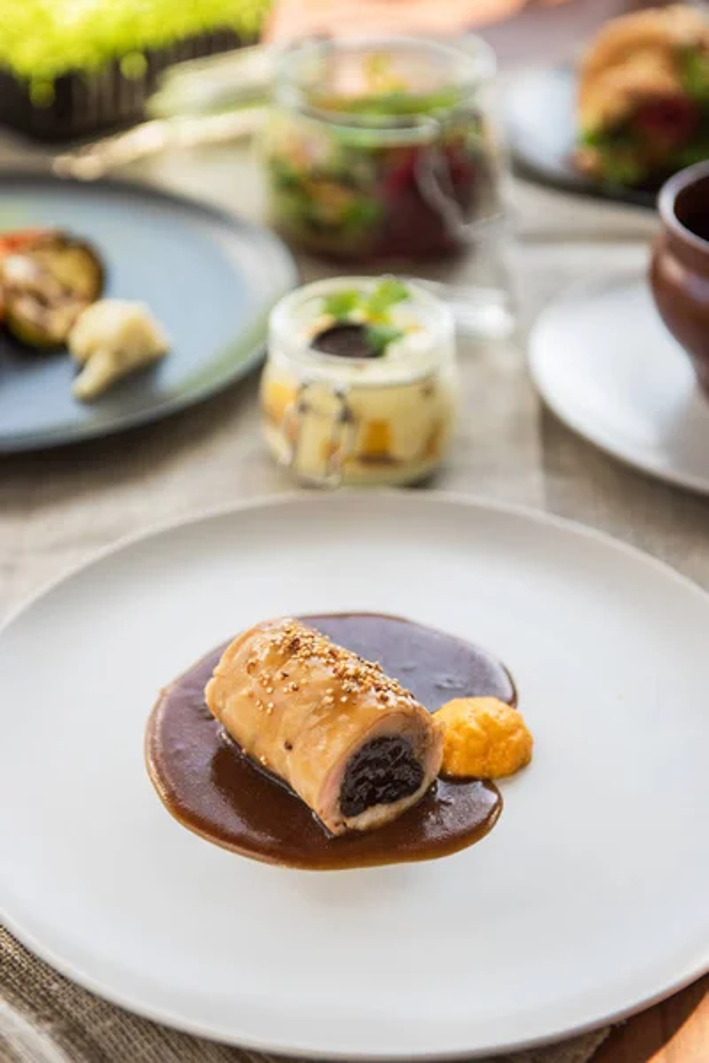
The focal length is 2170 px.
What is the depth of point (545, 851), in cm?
68.8
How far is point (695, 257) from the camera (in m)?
0.84
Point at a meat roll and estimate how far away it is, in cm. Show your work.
Pixel: (325, 725)
Edge pixels: (227, 649), (420, 796)
Span in the image = √((420 - 227)² + (796 - 649)²) = 243 px
Physical span ≈ 7.8 cm
Depth = focal length × physical span / span in the image = 2170 × 7.8 / 243 = 69.7 cm
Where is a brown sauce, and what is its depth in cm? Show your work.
Pixel: (288, 819)
Edge pixels: (160, 794), (514, 702)
Span in the image = √((514 - 160)² + (794 - 702)²) = 366 px
Physical span ≈ 11.9 cm
Depth = focal length × physical span / span in the image = 2170 × 11.9 / 366 = 70.6 cm
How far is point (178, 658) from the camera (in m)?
0.76
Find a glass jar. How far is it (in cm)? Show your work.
Pixel: (383, 147)
Edge pixels: (266, 163), (495, 133)
Span in the image = √((495 - 266)² + (163 - 133)²) = 231 px
Physical span ≈ 11.0 cm
Depth = focal length × physical span / span in the image = 2170 × 11.0 / 231 = 103.3 cm
